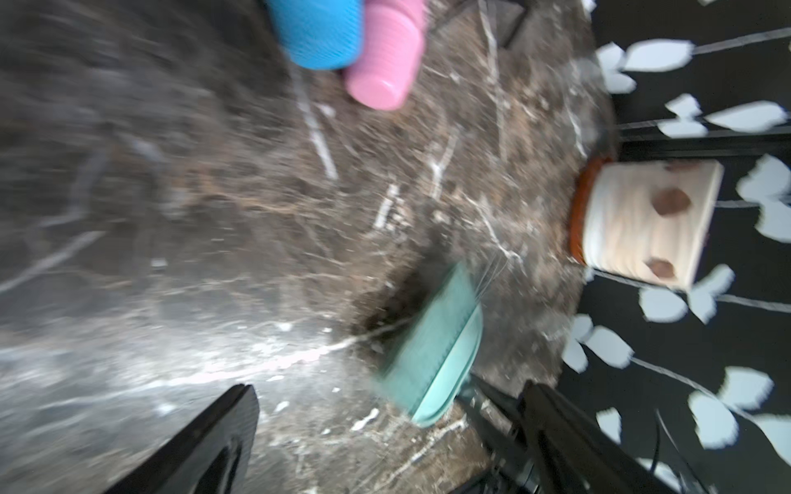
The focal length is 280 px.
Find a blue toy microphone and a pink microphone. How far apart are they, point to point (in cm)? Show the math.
Blue toy microphone: at (317, 26), depth ≈ 13.7 cm
Pink microphone: at (380, 78), depth ≈ 16.2 cm
Gap in the image plane ≈ 3.2 cm
Depth gap = 16.2 - 13.7 = 2.5 cm
Distance = √(gap in the image plane² + depth gap²) = √(3.2² + 2.5²) = 4.1 cm
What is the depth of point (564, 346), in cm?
67.2
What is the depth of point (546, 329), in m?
0.565
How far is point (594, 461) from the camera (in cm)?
6.5
